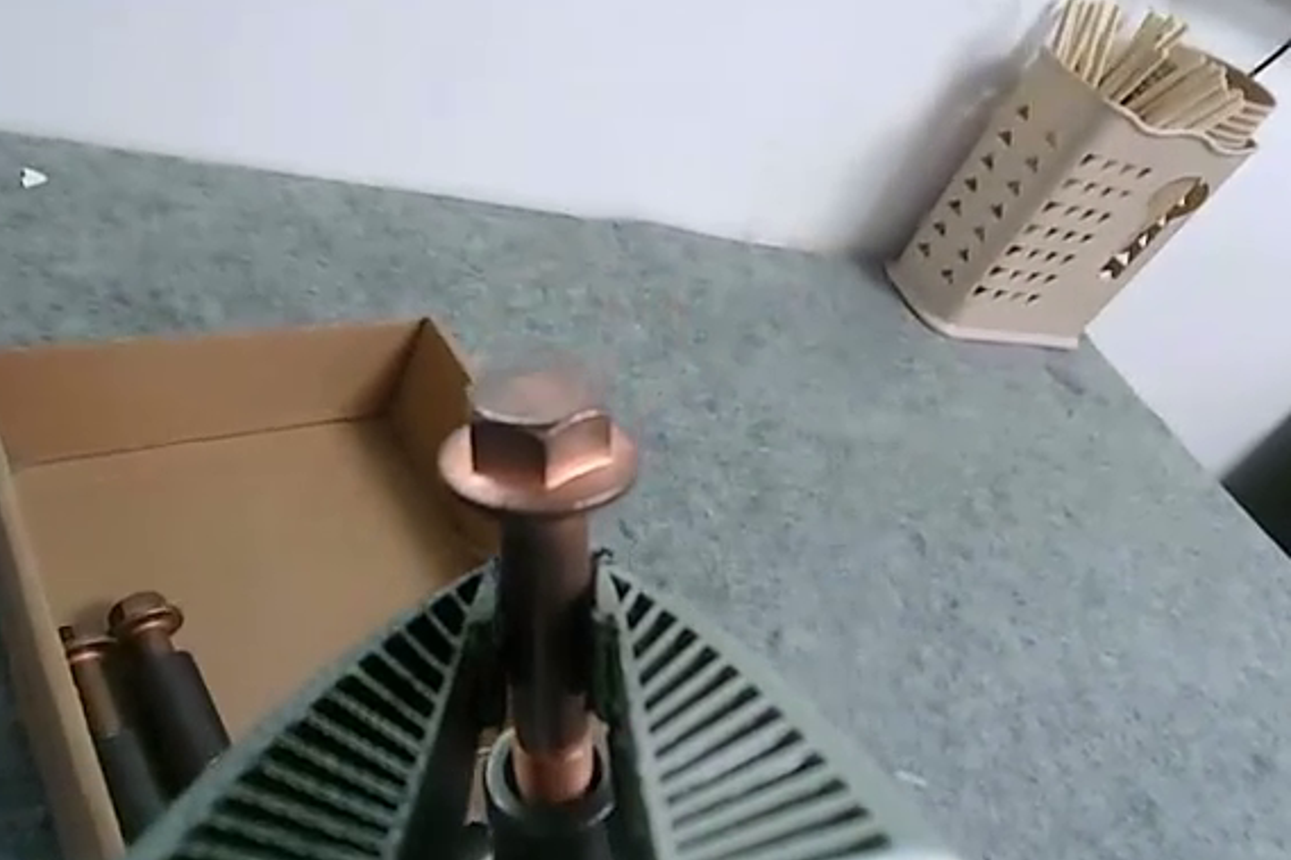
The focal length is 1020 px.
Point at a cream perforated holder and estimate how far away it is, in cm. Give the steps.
Location: (1042, 198)
Edges: (963, 337), (1135, 115)
Span in pixels = sqrt((1135 - 963)**2 + (337 - 115)**2) = 281 px
True span ~ 15.4 cm
Depth = focal length * true span / span in pixels = 1020 * 15.4 / 281 = 55.9 cm
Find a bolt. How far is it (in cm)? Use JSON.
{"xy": [538, 491], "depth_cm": 10.8}
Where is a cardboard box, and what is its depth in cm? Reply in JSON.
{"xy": [182, 386], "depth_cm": 32.4}
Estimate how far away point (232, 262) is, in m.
0.421
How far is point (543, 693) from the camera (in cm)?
12.1
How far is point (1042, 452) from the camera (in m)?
0.585
